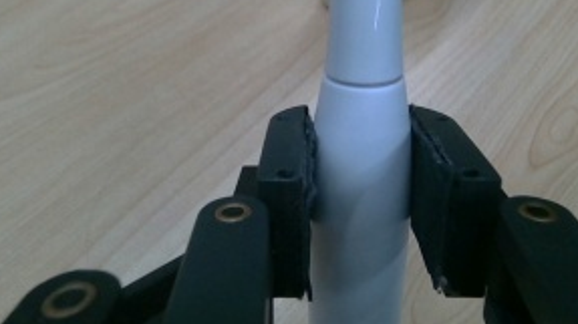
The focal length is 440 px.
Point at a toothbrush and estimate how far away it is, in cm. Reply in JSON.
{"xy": [361, 230], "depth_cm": 9.6}
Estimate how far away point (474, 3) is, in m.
0.261
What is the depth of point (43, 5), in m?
0.257
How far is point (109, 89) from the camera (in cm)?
23.6
